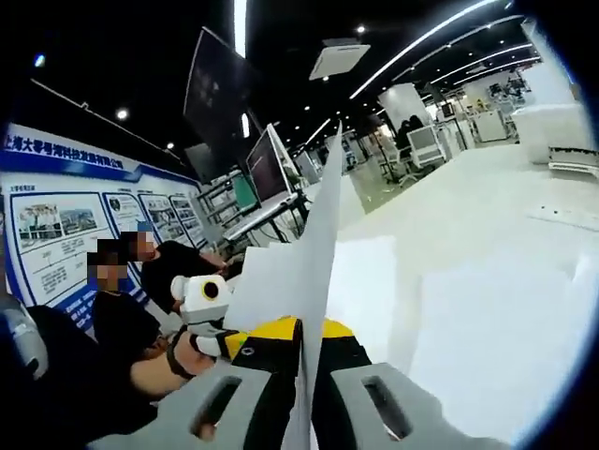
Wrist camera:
Q: Estimate the distance from the camera to the spot at 468,211. Answer in m. A rough figure will do.
A: Looks like 0.3 metres.
Q: Estimate the distance from the camera to the spot at 246,71. Answer in m. A rough figure will do.
A: Looks like 0.4 metres.
Q: Estimate the distance from the camera to the spot at 219,160. Answer in m. A rough figure will do.
A: Looks like 1.4 metres.
